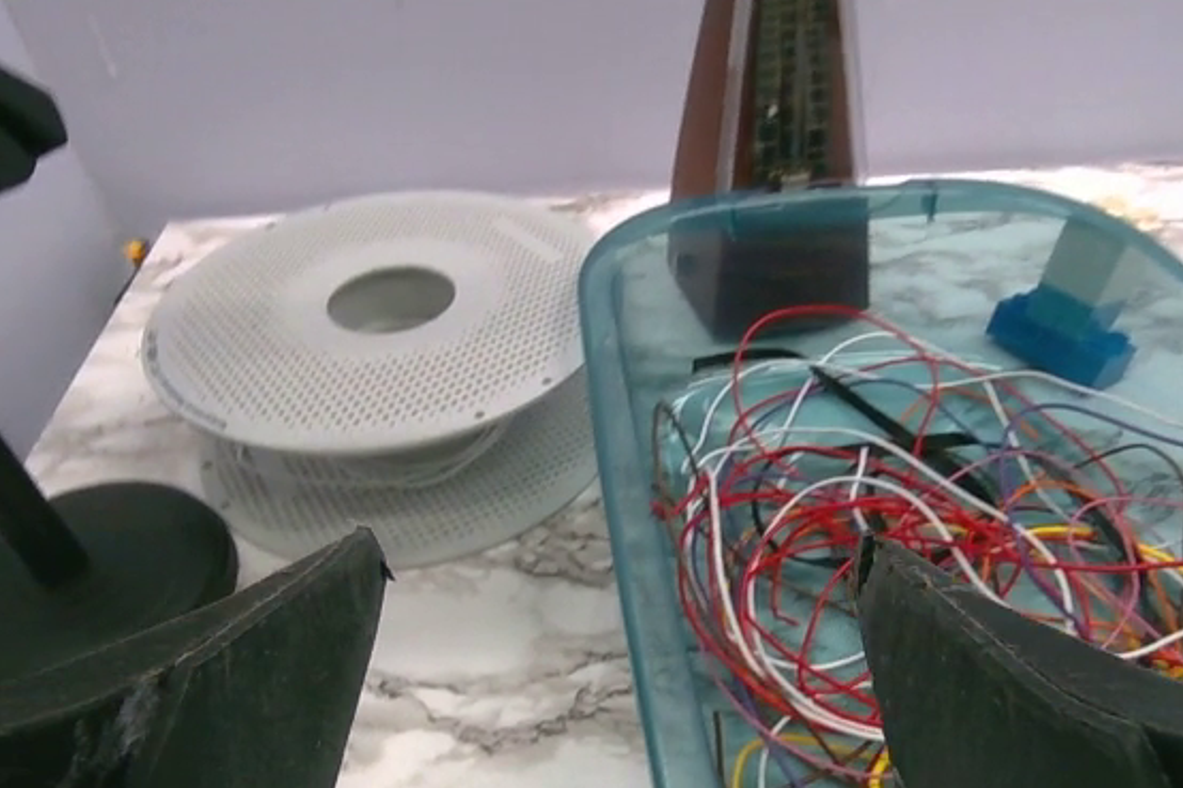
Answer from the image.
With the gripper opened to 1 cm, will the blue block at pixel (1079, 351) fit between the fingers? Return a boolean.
false
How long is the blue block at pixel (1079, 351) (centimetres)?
6.9 cm
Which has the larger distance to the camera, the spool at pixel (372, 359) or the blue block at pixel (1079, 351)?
the blue block
